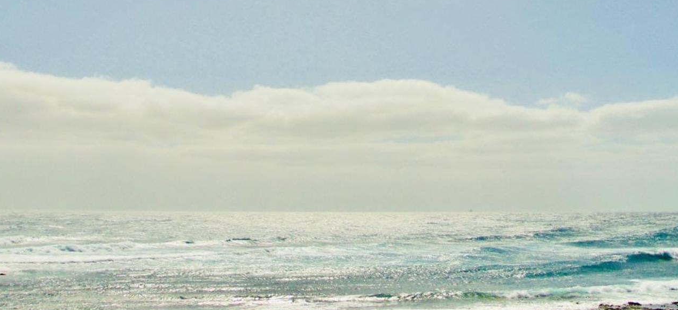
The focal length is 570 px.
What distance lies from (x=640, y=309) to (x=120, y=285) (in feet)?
146

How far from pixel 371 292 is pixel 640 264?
3948 centimetres

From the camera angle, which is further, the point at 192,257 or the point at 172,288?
the point at 192,257

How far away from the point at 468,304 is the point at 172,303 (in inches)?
924

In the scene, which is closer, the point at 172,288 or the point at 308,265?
the point at 172,288

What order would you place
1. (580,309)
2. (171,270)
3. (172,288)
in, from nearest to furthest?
(580,309) → (172,288) → (171,270)

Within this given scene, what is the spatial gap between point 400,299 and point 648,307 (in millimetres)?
18670

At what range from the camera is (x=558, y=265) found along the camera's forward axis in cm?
6776

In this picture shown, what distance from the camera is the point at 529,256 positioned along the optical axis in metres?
78.9

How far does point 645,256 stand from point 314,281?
47.6m

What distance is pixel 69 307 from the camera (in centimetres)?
4190

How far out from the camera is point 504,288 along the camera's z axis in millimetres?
51864

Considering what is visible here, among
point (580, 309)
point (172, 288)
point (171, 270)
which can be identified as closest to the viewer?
point (580, 309)

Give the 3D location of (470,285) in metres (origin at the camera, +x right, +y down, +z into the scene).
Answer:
(12.57, 12.52, 53.99)

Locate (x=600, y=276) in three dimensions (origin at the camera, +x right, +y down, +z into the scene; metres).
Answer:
(27.64, 12.94, 60.27)

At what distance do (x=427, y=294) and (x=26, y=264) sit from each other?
162 feet

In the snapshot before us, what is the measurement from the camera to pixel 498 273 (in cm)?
6214

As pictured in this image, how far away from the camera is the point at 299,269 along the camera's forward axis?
2655 inches

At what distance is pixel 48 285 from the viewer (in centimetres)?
5210

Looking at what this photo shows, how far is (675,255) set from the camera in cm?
7856

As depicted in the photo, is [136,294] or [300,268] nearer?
[136,294]

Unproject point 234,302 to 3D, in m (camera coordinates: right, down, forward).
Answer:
(-8.50, 12.04, 45.51)

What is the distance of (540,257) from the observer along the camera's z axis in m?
76.3
